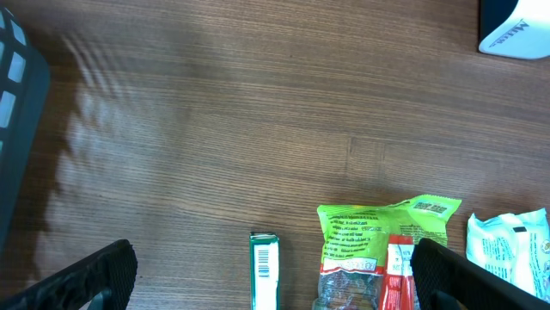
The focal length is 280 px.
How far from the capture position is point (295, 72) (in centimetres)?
29.0

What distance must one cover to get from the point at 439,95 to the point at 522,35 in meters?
0.095

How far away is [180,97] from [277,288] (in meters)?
0.198

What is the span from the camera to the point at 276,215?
0.270 metres

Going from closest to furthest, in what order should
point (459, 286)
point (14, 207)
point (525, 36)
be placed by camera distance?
point (459, 286) → point (14, 207) → point (525, 36)

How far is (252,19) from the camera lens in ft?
0.961

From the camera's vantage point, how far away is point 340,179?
0.281 meters

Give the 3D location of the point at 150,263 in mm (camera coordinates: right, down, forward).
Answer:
(-114, 98, 253)

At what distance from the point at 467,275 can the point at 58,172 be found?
0.310 metres

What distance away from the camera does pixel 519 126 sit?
12.17 inches

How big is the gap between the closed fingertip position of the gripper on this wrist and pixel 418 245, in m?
0.049

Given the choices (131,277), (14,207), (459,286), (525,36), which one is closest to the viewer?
(459,286)

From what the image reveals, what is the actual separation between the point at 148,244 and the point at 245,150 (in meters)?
0.124

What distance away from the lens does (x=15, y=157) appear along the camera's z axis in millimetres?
233

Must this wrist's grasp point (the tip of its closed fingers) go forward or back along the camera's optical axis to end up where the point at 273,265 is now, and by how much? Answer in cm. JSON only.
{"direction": "forward", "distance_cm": 13.5}

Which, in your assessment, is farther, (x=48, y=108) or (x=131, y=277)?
(x=48, y=108)

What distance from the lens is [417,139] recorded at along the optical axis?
294 millimetres

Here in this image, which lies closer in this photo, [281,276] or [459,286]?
[459,286]

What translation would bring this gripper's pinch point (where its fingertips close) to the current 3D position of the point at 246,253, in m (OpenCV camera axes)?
(-0.027, 0.058, 0.167)

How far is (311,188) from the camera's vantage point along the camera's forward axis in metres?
0.277

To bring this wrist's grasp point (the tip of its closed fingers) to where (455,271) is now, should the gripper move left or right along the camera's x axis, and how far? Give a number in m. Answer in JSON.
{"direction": "right", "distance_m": 0.049}

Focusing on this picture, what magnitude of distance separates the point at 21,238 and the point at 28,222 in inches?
0.58

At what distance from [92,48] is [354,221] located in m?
0.298

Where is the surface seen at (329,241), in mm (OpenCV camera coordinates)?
(47, 74, 242)

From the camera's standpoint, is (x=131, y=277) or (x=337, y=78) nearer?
(x=131, y=277)

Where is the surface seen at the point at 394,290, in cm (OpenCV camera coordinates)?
(9.8, 11.2, 23.0)

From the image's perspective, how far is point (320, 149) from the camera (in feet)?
0.927
